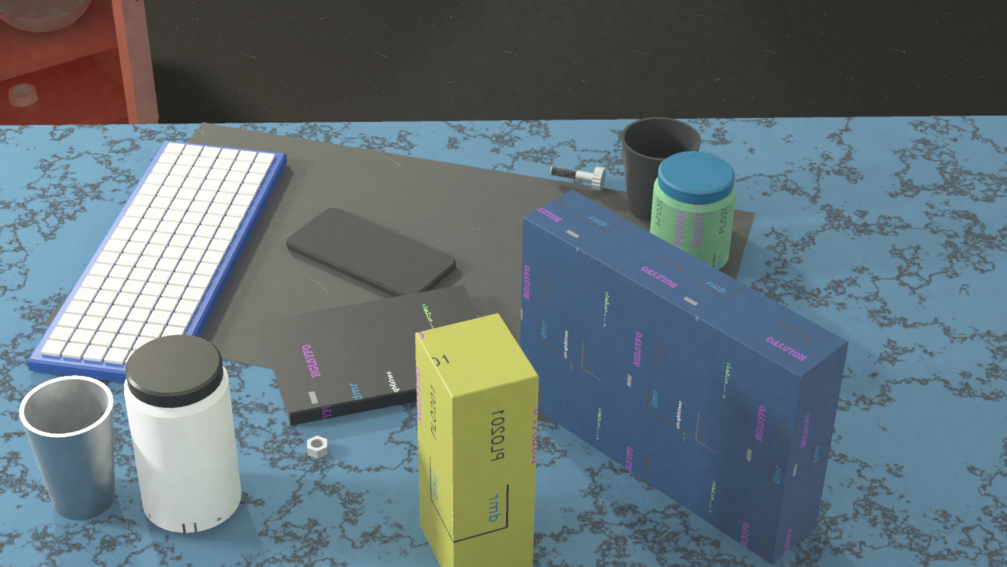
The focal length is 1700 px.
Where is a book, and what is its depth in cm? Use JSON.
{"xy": [356, 352], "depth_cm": 147.8}
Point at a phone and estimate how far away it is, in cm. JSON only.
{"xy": [370, 253], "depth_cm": 160.2}
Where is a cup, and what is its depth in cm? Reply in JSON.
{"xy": [76, 454], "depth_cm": 128.2}
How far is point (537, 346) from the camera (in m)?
1.400
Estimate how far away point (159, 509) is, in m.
1.306
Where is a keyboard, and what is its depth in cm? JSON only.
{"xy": [160, 258], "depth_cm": 158.2}
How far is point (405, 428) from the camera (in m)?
1.422
